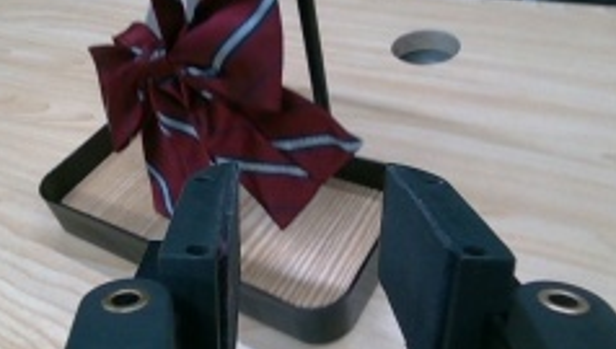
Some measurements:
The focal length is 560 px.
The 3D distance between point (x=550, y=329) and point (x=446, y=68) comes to 14 inches.
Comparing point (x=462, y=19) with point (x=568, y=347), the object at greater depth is point (x=462, y=19).
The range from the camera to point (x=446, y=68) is 16 inches.
